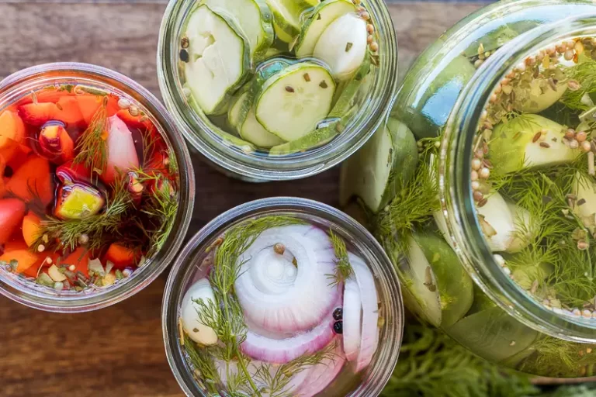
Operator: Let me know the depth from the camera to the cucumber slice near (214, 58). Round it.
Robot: 28 cm
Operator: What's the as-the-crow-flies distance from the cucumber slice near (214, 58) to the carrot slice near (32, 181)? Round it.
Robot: 8 cm
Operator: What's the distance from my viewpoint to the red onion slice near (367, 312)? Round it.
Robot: 29 cm
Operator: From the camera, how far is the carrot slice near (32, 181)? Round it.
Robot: 29 cm
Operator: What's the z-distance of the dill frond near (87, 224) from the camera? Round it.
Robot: 30 cm
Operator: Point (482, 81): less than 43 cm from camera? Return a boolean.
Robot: true
